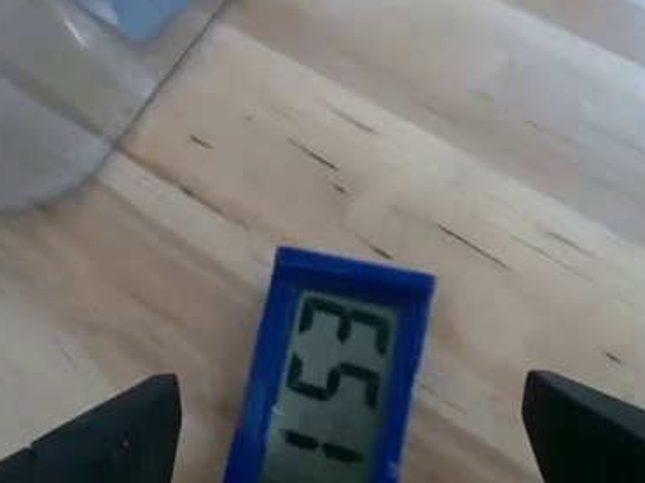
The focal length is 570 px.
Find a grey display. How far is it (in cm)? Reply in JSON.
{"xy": [325, 401], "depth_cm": 11.7}
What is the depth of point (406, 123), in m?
0.143
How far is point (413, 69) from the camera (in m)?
0.147
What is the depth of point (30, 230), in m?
0.146
